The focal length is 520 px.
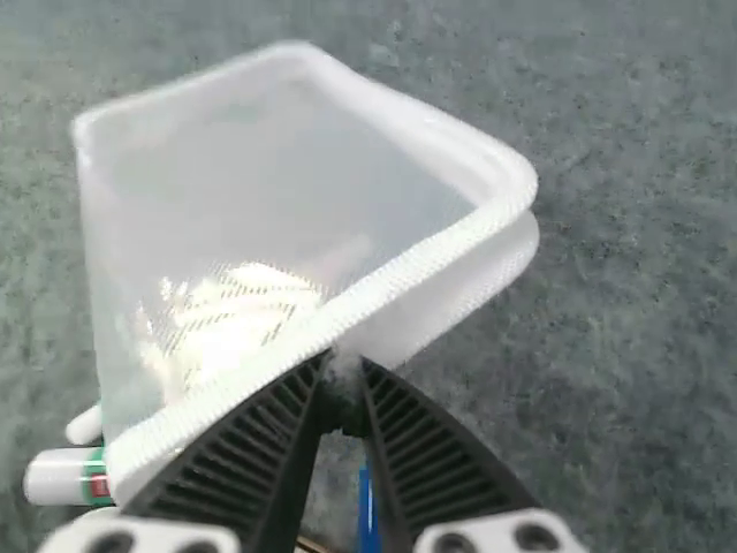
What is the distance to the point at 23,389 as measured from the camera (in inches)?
8.77

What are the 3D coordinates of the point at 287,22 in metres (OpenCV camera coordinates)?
(-0.053, -0.147, 0.301)

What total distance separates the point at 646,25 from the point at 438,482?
28.2 cm

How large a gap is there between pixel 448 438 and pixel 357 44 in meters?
0.247

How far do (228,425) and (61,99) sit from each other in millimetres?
279

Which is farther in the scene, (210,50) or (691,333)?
(210,50)

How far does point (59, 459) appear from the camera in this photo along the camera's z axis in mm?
192

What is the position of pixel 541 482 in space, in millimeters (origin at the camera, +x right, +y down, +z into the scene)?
(57, 71, 182)

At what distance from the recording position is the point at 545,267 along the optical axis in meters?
0.215

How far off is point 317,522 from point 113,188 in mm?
175

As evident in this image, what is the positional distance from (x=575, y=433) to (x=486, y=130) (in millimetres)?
142

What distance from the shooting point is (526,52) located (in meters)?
0.271

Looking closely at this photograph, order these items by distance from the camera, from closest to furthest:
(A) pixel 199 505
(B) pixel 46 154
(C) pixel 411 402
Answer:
1. (A) pixel 199 505
2. (C) pixel 411 402
3. (B) pixel 46 154

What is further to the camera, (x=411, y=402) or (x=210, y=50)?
(x=210, y=50)

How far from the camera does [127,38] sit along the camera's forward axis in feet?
1.029

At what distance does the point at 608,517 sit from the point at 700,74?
0.701 ft

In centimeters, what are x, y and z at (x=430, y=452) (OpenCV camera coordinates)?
(0.9, 3.2, 9.6)

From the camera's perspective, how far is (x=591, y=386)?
0.633 ft

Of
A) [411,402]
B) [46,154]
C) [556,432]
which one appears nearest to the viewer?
[411,402]

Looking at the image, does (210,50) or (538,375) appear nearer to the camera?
(538,375)

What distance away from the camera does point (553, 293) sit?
8.27 inches

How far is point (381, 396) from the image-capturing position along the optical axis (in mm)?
117

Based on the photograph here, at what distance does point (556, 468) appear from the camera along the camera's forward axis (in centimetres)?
18.3
